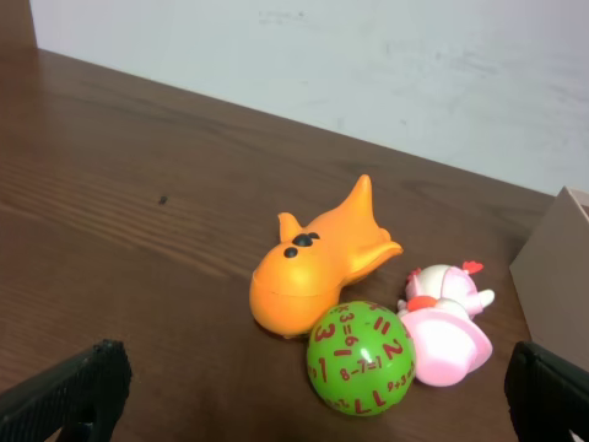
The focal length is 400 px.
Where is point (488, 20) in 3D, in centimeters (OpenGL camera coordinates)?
(23.7, 24.5, -47.2)

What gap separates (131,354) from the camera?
0.254 metres

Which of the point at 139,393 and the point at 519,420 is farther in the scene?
the point at 139,393

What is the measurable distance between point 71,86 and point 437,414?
59.3 cm

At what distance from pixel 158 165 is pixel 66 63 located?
1.071ft

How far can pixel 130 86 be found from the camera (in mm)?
596

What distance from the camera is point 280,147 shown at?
0.526 metres

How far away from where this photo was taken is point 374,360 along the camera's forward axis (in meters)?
0.211

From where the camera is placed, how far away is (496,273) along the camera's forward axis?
1.289 feet

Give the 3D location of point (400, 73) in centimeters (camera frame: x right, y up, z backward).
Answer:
(14.4, 20.0, -53.2)

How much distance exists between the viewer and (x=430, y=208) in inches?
18.63

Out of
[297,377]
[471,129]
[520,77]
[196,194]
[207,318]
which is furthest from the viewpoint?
[471,129]

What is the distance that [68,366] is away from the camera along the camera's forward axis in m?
0.079

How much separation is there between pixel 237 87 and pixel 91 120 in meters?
0.212

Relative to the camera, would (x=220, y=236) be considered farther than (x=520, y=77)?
No

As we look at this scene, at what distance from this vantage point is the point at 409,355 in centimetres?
22.2

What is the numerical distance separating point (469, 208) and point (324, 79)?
0.266m
